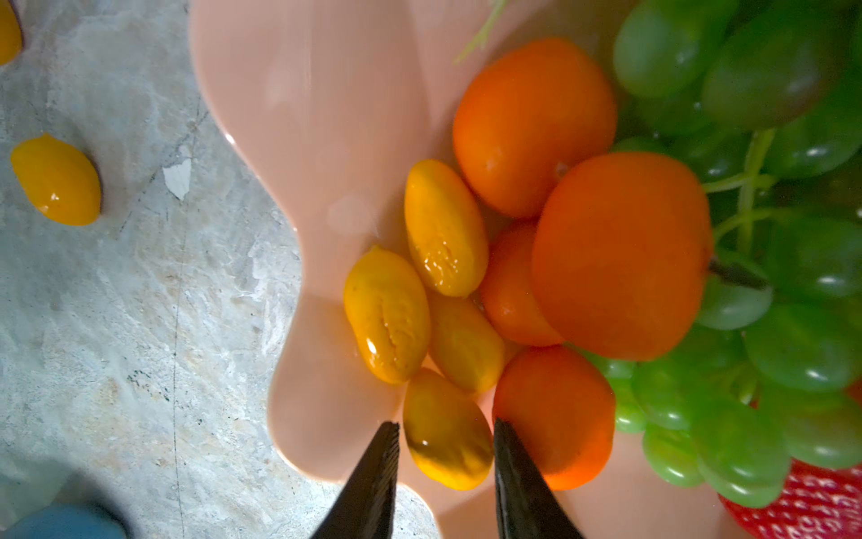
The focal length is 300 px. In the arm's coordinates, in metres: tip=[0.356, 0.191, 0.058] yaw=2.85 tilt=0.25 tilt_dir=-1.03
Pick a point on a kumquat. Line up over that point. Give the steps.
Kumquat: pixel (442, 445)
Spot straight below the gripper: (439, 439)
Offset right in the picture ≈ 0.002 m
Offset up in the picture ≈ 0.002 m
Picture right, in the arm's axes = (cos(yaw), sin(yaw)) = (cos(2.85), sin(2.85)) = (-0.958, 0.287)
Picture up, in the arm's axes = (-sin(yaw), cos(yaw)) = (-0.287, -0.958)
Move = offset right × picture right + offset up × picture up = 0.002 × (-0.958, 0.287) + 0.002 × (-0.287, -0.958) = (-0.002, -0.001) m
New position = tip + move = (0.356, 0.191) + (-0.002, -0.001) = (0.354, 0.190) m
Distance to move = √((-0.002)² + (-0.001)²) = 0.002 m
Already lined up (within 0.02 m)? 0.002 < 0.02, so yes
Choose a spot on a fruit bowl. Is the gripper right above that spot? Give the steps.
Fruit bowl: pixel (317, 93)
Spot straight below the gripper: (439, 439)
Offset right in the picture ≈ -0.030 m
Offset up in the picture ≈ 0.091 m
Picture right, in the arm's axes = (cos(yaw), sin(yaw)) = (cos(2.85), sin(2.85)) = (-0.958, 0.287)
Picture up, in the arm's axes = (-sin(yaw), cos(yaw)) = (-0.287, -0.958)
Move = offset right × picture right + offset up × picture up = -0.030 × (-0.958, 0.287) + 0.091 × (-0.287, -0.958) = (0.003, -0.096) m
New position = tip + move = (0.356, 0.191) + (0.003, -0.096) = (0.359, 0.095) m
Distance to move = √(0.003² + (-0.096)²) = 0.096 m
Lined up (within 0.02 m)? 0.096 ≥ 0.02, so no
